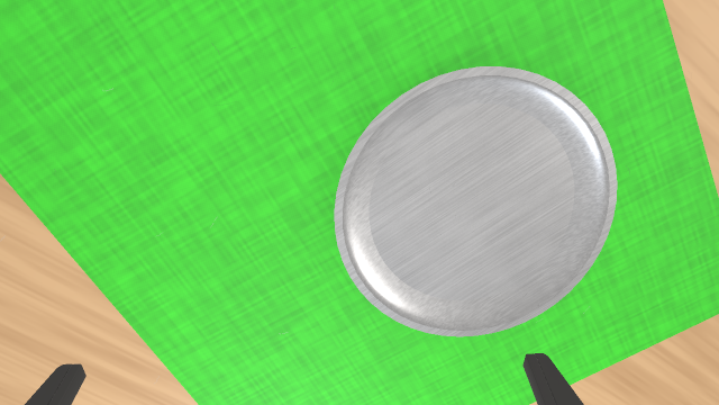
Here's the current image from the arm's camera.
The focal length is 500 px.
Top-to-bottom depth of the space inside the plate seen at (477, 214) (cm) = 1
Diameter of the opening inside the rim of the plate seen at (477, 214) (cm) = 14
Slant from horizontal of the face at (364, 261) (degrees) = 26
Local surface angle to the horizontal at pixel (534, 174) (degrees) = 0
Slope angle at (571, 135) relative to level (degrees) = 21
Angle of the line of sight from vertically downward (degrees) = 20
